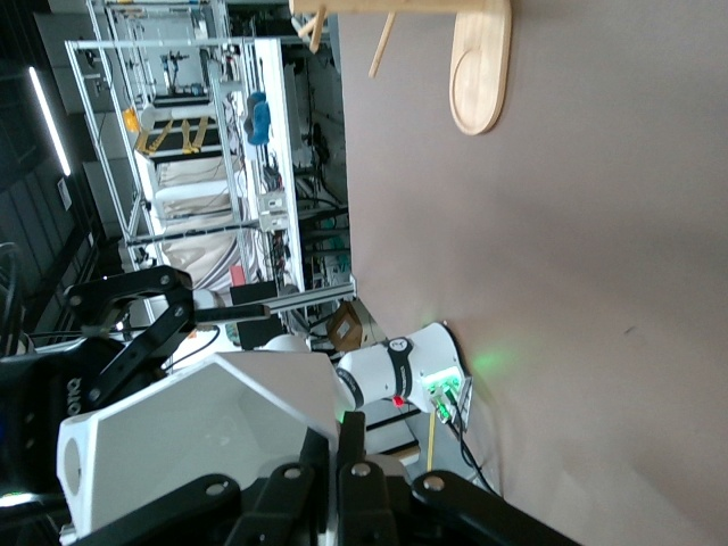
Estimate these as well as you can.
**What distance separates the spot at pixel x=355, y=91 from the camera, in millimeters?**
1282 millimeters

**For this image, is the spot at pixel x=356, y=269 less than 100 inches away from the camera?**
yes

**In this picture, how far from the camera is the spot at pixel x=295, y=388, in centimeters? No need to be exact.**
16 centimeters

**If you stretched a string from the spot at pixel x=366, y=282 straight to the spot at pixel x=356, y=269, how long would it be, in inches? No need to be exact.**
4 inches

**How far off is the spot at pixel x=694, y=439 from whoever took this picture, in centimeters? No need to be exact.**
48 centimeters

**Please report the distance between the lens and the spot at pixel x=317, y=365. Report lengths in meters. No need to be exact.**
0.18 meters

